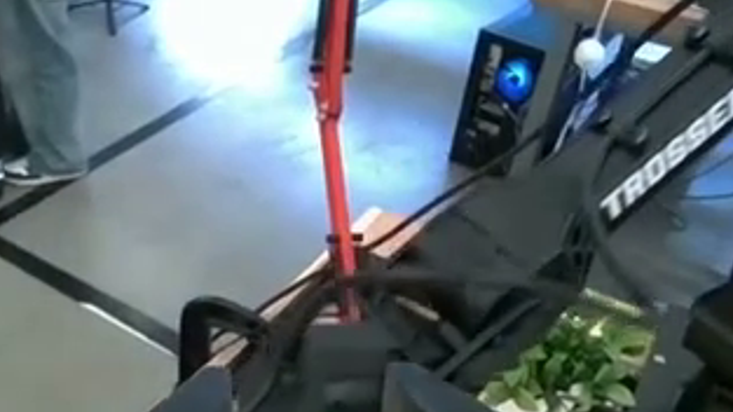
In camera coordinates, point (113, 253) has a depth of 2.19 m.
Relative to the camera, point (141, 62) sits at a depth of 3.36 m.
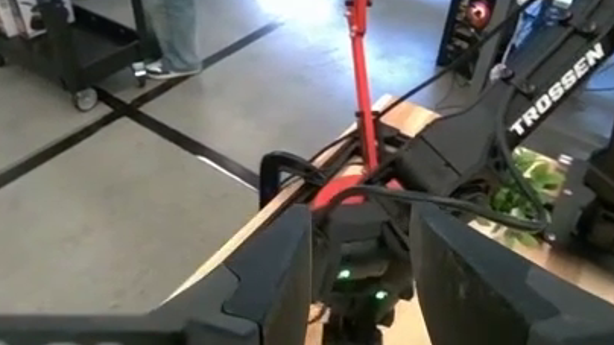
In camera coordinates, point (427, 180) has a depth of 0.39 m.
Relative to the camera, point (254, 289) sits at a depth of 0.07 m.
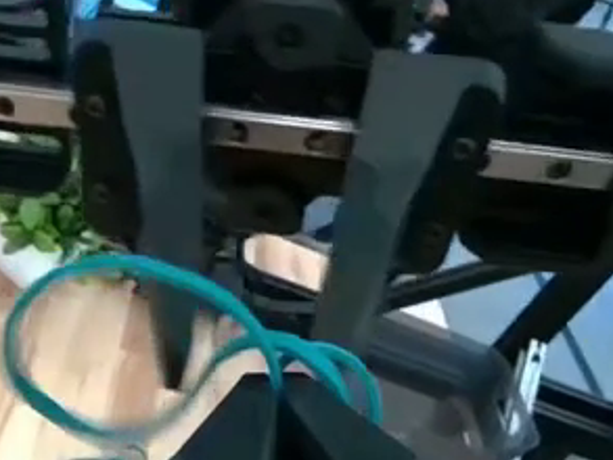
In camera coordinates, point (549, 402) has a depth of 0.85 m.
Relative to the camera, point (36, 266) sits at a depth of 0.57 m.
